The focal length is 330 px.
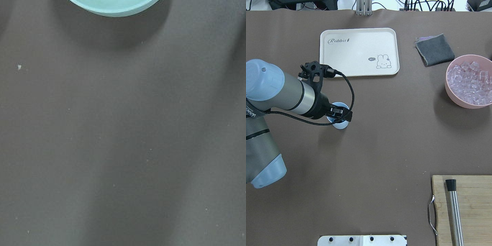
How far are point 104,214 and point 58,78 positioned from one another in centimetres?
15.7

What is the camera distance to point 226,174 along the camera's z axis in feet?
1.10

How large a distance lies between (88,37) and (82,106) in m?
0.08

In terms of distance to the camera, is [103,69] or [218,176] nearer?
[218,176]

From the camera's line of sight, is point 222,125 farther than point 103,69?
No

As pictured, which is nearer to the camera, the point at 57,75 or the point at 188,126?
the point at 188,126

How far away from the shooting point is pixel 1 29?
0.39 metres

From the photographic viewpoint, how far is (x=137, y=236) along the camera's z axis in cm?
35.0

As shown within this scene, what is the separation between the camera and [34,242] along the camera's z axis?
369mm

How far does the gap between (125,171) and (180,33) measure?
0.16m

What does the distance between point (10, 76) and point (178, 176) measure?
0.22 meters

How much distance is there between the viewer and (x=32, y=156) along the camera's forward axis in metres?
0.38

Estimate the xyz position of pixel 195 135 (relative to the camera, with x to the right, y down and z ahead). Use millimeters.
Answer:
(76, 13, 344)

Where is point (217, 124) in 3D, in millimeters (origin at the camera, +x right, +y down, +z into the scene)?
(99, 1, 341)

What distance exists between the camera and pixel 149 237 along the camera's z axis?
348 millimetres

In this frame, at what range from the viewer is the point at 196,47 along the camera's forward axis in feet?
1.14

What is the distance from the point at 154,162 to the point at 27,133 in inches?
5.68

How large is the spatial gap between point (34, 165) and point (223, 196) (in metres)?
0.21

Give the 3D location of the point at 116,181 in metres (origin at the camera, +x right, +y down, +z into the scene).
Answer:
(-0.007, 0.062, 0.357)

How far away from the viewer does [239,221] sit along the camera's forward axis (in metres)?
0.33

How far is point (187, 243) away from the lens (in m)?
0.34
